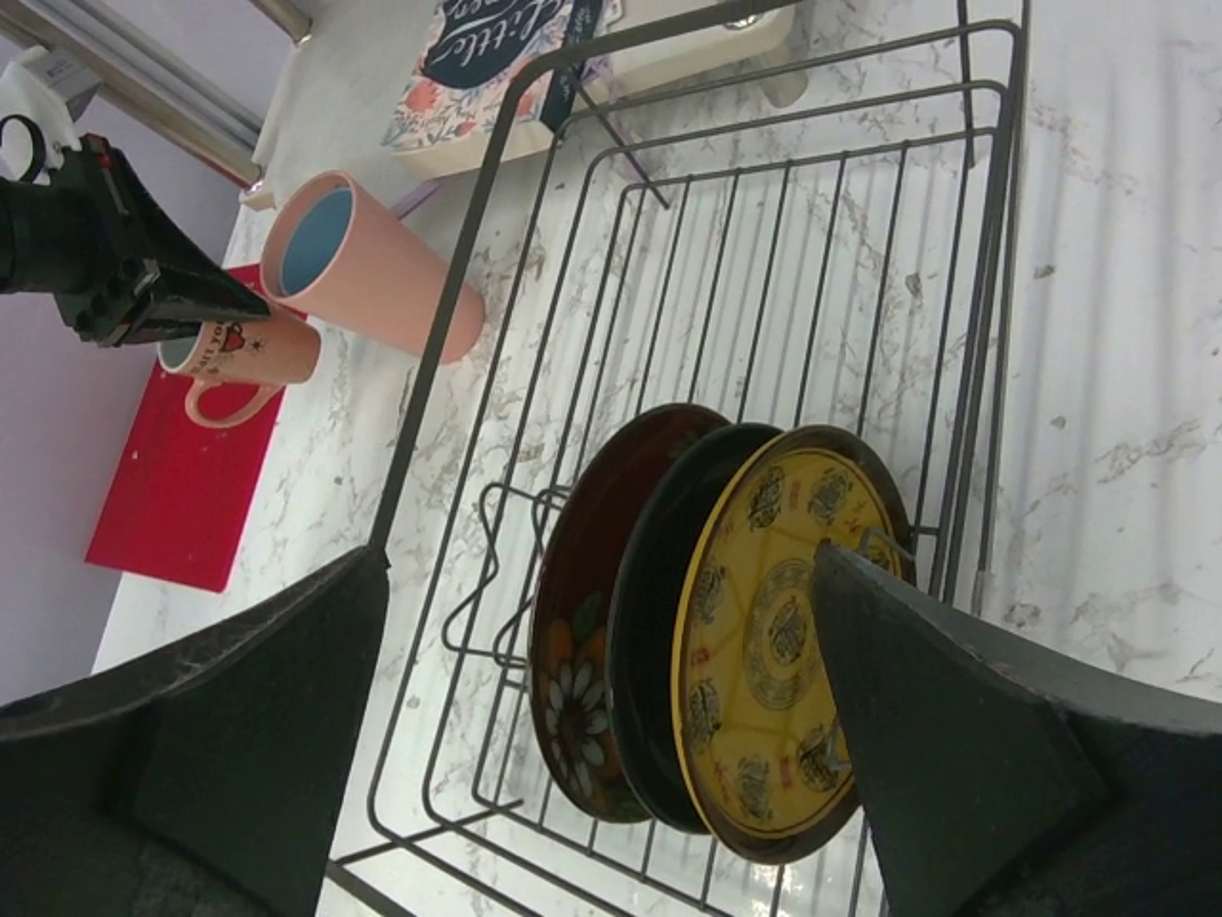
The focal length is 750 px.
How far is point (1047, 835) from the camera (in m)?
0.071
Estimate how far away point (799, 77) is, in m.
0.432
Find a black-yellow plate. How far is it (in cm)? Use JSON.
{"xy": [783, 631], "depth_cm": 27.1}
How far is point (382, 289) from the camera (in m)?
0.449
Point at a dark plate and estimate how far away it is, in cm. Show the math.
Pixel: (650, 574)
Edges: (641, 805), (711, 431)
Span in the image = sqrt((711 - 641)**2 + (805 - 431)**2) = 380 px
Actual span ~ 12.3 cm
Distance from the camera = focal length * actual span / span in the image = 750 * 12.3 / 380 = 24.3 cm
